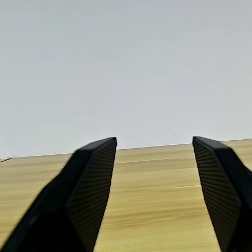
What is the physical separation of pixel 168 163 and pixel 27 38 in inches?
23.83

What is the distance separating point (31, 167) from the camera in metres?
0.581

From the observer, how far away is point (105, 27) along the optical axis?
1.773 feet

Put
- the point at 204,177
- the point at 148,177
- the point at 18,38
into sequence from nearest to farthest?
1. the point at 204,177
2. the point at 148,177
3. the point at 18,38

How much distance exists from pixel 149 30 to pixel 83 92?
11.81 inches

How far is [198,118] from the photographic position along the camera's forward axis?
576mm

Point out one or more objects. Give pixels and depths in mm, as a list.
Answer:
- plain pale wall (138, 68): 556 mm

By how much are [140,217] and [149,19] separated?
57.0 cm

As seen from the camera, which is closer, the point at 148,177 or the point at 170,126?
the point at 148,177

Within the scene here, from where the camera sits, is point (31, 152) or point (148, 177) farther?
point (31, 152)

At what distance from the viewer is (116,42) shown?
0.546 meters

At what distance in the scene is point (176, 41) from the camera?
53.7 cm

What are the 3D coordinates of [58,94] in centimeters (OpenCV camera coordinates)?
(-23.1, -10.6, 58.2)

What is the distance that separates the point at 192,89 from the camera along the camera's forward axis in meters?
0.560

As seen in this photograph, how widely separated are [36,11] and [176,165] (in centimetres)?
65.0

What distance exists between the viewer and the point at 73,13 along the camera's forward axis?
1.773 ft

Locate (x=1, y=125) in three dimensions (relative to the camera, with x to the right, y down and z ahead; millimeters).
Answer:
(-432, 1, 606)

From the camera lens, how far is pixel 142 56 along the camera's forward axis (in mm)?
549
